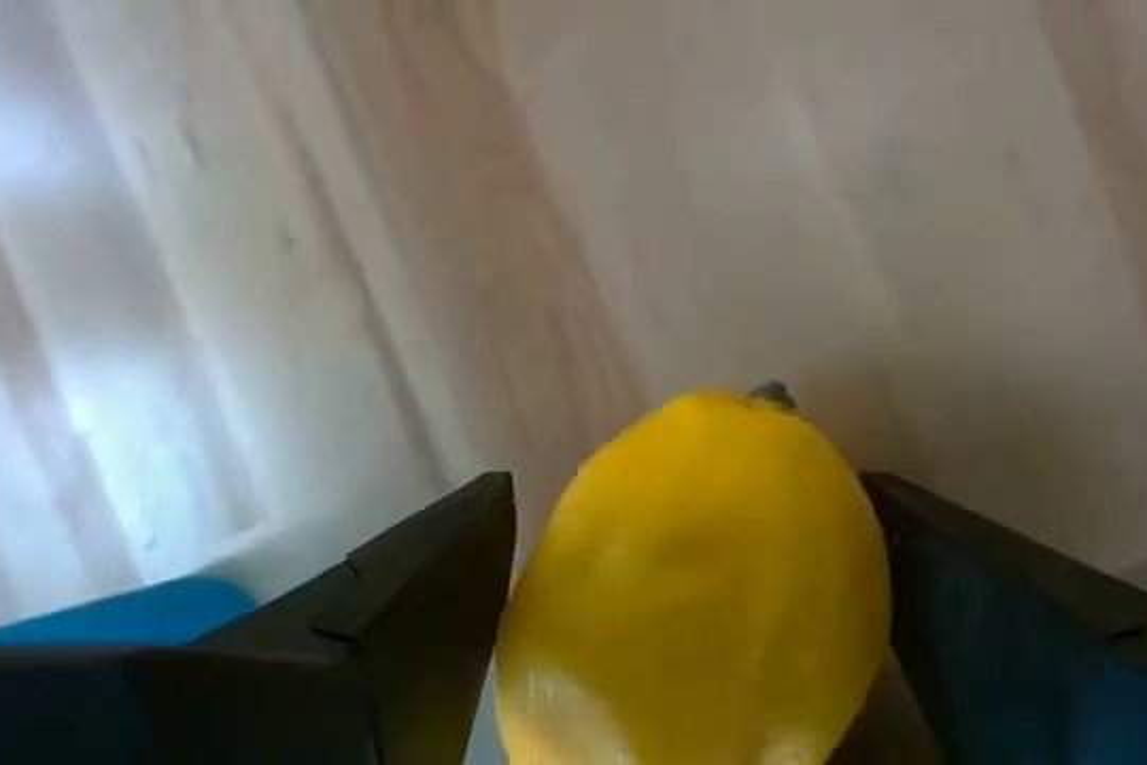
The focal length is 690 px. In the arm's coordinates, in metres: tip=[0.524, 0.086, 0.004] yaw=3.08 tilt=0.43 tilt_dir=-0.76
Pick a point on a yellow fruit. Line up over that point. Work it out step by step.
Yellow fruit: pixel (693, 644)
Going straight down, the gripper lands at: (696, 508)
Gap right in the picture ≈ 0.008 m
Gap up in the picture ≈ -0.007 m
Picture right, in the arm's axes = (cos(yaw), sin(yaw)) = (cos(3.08), sin(3.08)) = (-0.998, 0.062)
Picture up, in the arm's axes = (-sin(yaw), cos(yaw)) = (-0.062, -0.998)
Move = gap right * picture right + gap up * picture up = 0.008 * (-0.998, 0.062) + (-0.007) * (-0.062, -0.998) = (-0.008, 0.007) m
Target = tip + move = (0.524, 0.086) + (-0.008, 0.007) = (0.516, 0.093) m
Distance to move = sqrt((-0.008)^2 + 0.007^2) = 0.011 m
Already lined up (within 0.02 m)? 0.011 < 0.02, so yes
